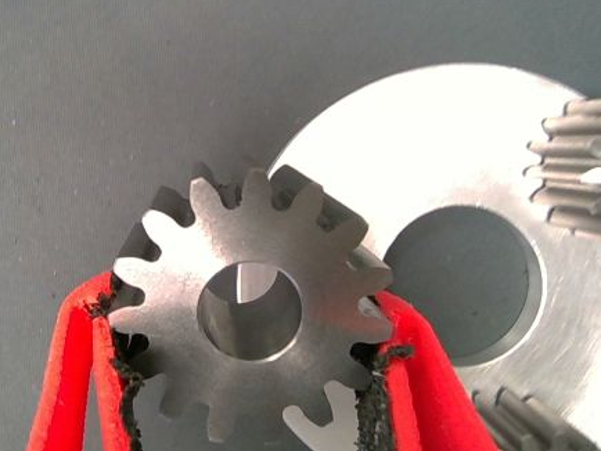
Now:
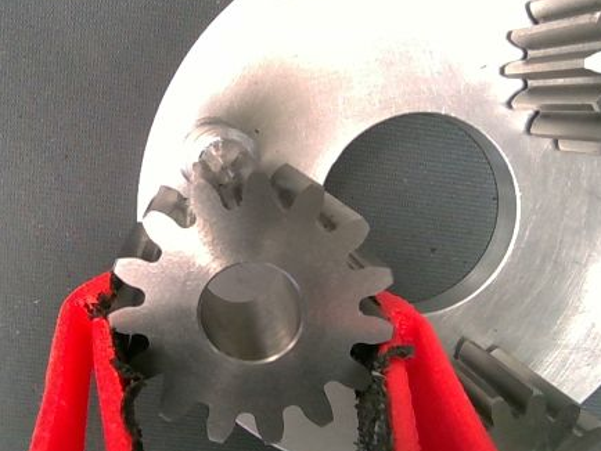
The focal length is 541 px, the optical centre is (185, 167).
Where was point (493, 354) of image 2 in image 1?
[528, 403]
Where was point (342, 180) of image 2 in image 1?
[397, 257]
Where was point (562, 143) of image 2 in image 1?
[577, 231]
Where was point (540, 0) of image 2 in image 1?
[552, 120]
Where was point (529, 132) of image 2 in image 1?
[549, 221]
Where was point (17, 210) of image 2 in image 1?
hidden
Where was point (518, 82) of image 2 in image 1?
[538, 182]
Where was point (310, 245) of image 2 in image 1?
moved
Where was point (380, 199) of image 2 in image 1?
[429, 273]
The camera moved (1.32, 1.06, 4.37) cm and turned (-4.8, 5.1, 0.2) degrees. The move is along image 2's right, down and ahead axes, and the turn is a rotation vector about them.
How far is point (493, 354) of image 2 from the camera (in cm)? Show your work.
In image 1: (528, 403)
Lens distortion: small
With the camera's turn undone = (528, 403) rotated by (4.8, -5.1, -0.2) degrees = (455, 340)
Shift in x = 455 − 493 = -38 px
Pixels from centre = 455 − 185 = 270 px
Depth = (focal length × move right − pixels from centre × move ahead) / shift = (541 × 1.32 − 270 × 4.37) / (-38) = (714.12 − 1179.9) / (-38) = -465.78 / (-38) = 12.3 cm
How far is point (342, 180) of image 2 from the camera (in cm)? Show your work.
In image 1: (397, 257)
Lens distortion: small
With the camera's turn undone = (397, 257) rotated by (4.8, -5.1, -0.2) degrees = (342, 208)
Shift in y = 208 − 180 = 28 px
Pixels from centre = 208 − 167 = 41 px
Depth = (focal length × move down − pixels from centre × move ahead) / shift = (541 × 1.06 − 41 × 4.37) / 28 = (573.46 − 179.17) / 28 = 394.29 / 28 = 14.1 cm
